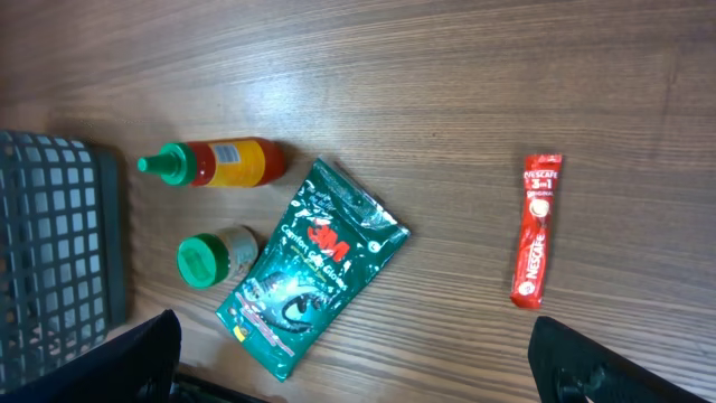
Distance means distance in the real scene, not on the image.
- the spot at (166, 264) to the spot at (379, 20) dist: 48 centimetres
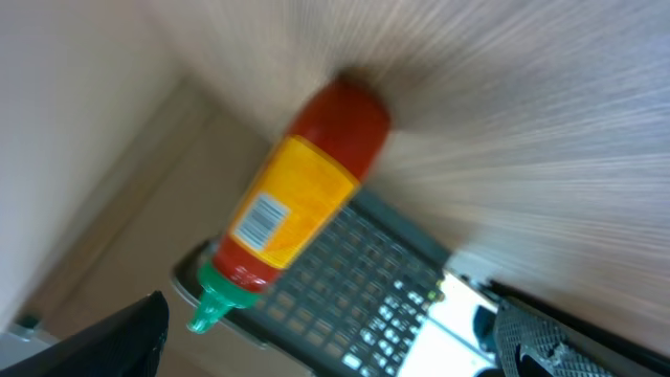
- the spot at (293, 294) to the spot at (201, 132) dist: 55 centimetres
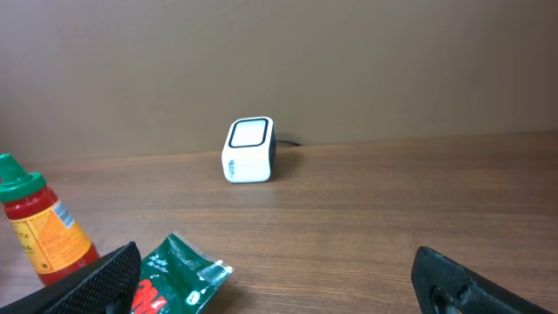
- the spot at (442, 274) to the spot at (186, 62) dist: 63 centimetres
